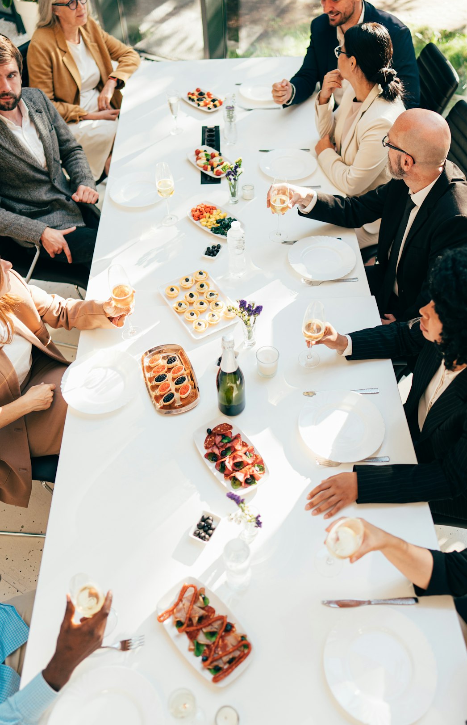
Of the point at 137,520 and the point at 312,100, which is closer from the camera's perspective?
the point at 137,520

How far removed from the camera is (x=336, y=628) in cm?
149

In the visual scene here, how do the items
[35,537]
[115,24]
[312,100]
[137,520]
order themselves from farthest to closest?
[115,24]
[312,100]
[35,537]
[137,520]

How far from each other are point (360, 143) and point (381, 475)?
1.66 metres

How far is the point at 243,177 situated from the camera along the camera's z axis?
2.89 meters

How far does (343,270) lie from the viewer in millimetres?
2430

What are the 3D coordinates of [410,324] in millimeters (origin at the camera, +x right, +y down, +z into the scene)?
(649, -139, 2182)

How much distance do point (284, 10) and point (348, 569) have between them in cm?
474

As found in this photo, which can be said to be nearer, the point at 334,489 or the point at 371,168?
the point at 334,489

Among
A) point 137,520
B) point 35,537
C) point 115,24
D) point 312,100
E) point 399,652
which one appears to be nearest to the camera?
point 399,652

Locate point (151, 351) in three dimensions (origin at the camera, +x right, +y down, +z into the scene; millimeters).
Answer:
(-294, -42, 2135)

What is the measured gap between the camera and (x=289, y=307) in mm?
2307

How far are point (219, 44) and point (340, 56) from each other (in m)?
2.86

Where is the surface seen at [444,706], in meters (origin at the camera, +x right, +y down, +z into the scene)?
(0.49, 0.79, 1.39)

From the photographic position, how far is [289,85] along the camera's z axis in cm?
322

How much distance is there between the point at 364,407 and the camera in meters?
1.95

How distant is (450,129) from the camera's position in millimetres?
2880

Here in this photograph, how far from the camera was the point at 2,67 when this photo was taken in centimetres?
272

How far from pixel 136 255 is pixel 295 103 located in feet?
4.93

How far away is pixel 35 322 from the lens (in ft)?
7.78

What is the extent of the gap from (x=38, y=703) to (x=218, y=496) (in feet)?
2.22

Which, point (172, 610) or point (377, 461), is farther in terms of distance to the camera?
point (377, 461)

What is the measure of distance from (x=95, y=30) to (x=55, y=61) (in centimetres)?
42
